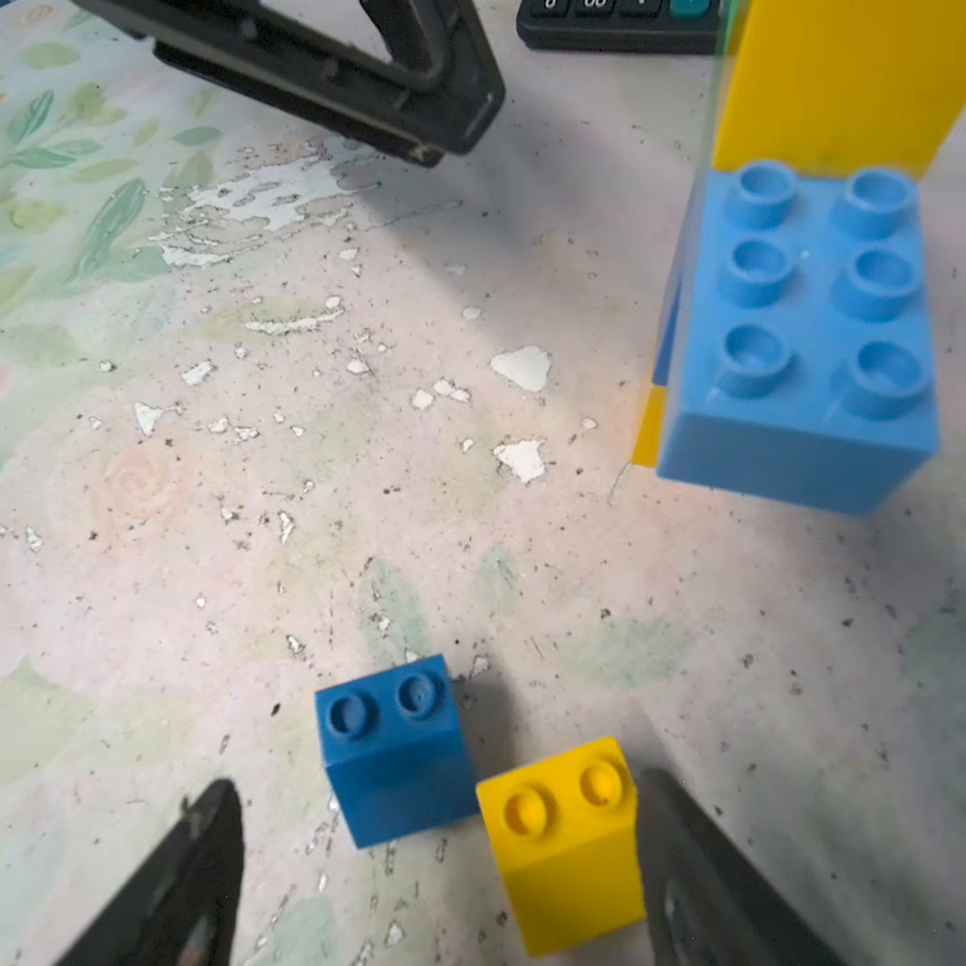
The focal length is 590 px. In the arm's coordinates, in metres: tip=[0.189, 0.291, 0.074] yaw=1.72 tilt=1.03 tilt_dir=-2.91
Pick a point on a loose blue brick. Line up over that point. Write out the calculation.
Loose blue brick: pixel (395, 751)
Where the gripper would land: (456, 819)
Gap right in the picture ≈ -0.013 m
Gap up in the picture ≈ 0.011 m
Picture right, in the arm's axes = (cos(yaw), sin(yaw)) = (cos(1.72), sin(1.72)) = (-0.149, 0.989)
Picture up, in the arm's axes = (-sin(yaw), cos(yaw)) = (-0.989, -0.149)
Move = gap right × picture right + gap up × picture up = -0.013 × (-0.149, 0.989) + 0.011 × (-0.989, -0.149) = (-0.009, -0.014) m
Goal = tip + move = (0.189, 0.291) + (-0.009, -0.014) = (0.180, 0.277) m
Distance to move = √((-0.009)² + (-0.014)²) = 0.017 m
Already lined up (within 0.02 m)? 0.017 < 0.02, so yes
